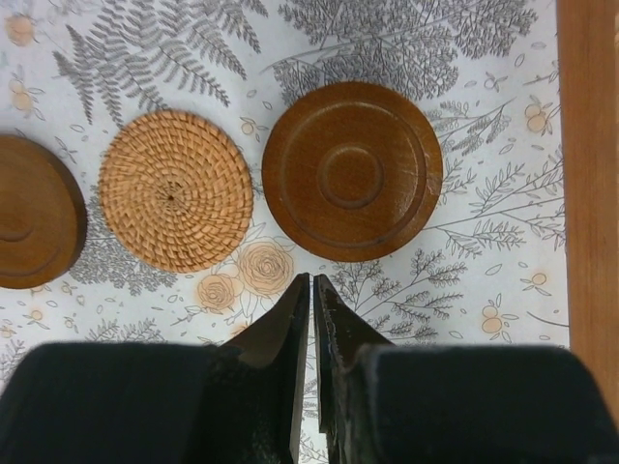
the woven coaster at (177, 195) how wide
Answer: 104 millimeters
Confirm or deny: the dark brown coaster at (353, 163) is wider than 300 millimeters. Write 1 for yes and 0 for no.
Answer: 0
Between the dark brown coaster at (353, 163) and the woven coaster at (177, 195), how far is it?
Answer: 116 millimeters
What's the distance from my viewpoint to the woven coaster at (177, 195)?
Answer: 248 millimeters
